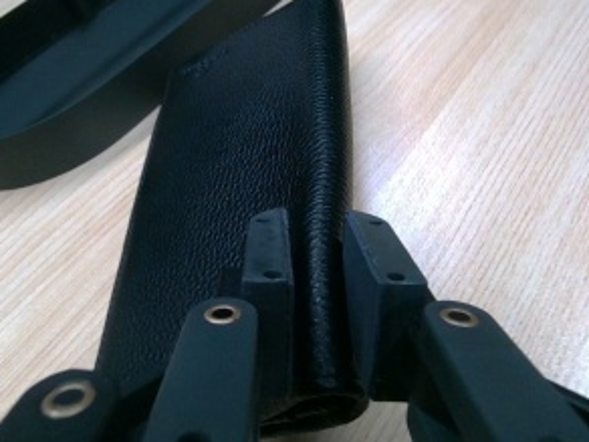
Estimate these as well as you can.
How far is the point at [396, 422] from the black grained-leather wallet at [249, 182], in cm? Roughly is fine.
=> 9 cm
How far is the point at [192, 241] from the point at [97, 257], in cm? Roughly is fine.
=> 7 cm
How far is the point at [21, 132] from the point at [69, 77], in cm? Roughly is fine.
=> 10 cm
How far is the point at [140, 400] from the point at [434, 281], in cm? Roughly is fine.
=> 11 cm
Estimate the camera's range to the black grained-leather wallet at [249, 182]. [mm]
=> 151 mm
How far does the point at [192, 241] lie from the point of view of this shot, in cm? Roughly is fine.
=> 14 cm
